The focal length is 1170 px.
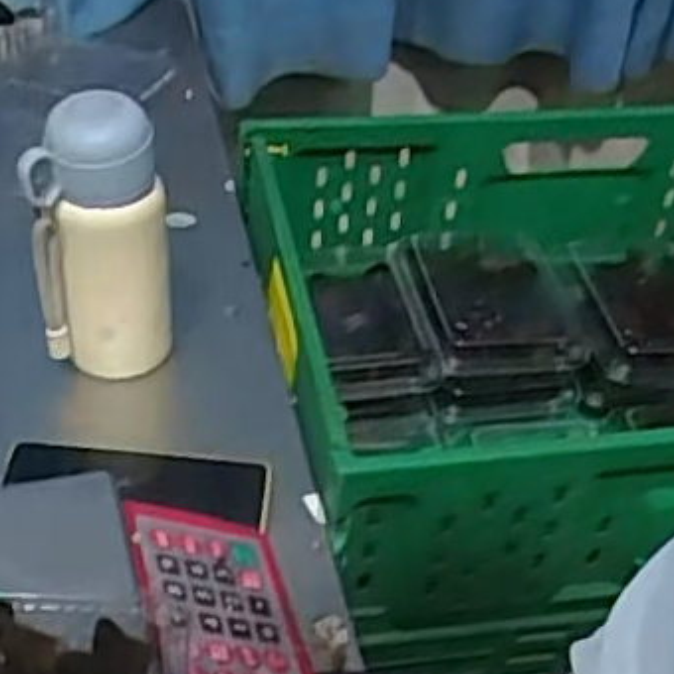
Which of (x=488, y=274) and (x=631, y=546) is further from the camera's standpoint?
(x=488, y=274)

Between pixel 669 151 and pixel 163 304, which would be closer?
pixel 163 304

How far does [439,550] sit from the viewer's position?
0.761 meters

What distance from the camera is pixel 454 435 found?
990 millimetres

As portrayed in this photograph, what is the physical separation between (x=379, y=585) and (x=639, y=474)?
18.3cm

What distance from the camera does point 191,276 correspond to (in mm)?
891

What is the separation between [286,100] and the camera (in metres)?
1.416

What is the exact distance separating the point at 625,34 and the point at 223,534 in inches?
36.83

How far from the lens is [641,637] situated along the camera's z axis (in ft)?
1.273

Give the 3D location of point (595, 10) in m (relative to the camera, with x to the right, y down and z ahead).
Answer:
(0.278, -0.350, 1.324)

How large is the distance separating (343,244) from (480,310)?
14.5 centimetres

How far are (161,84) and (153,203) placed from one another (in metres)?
0.383

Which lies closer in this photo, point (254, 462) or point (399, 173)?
point (254, 462)

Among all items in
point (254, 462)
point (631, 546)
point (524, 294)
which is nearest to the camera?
point (254, 462)

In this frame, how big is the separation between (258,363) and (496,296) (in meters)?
0.247

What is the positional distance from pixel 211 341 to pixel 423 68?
684mm

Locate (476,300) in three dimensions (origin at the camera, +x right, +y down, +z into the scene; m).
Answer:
(0.118, -0.030, 1.015)

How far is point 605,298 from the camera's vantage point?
3.381 ft

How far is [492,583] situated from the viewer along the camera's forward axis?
0.799 m

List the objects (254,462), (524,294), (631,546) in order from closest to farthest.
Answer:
(254,462) → (631,546) → (524,294)

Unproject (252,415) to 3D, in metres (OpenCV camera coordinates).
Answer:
(-0.062, 0.057, 0.851)

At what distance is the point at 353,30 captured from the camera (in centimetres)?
135.6

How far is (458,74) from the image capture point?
4.800ft
